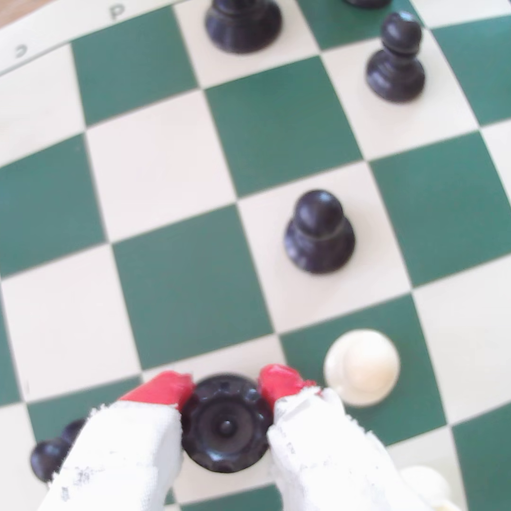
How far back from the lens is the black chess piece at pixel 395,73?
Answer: 14.9 centimeters
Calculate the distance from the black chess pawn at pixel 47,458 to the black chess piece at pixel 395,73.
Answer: 13.7 centimeters
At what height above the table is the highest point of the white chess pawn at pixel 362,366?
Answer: 2.5 centimeters
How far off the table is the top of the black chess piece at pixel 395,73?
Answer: 2.9 centimeters
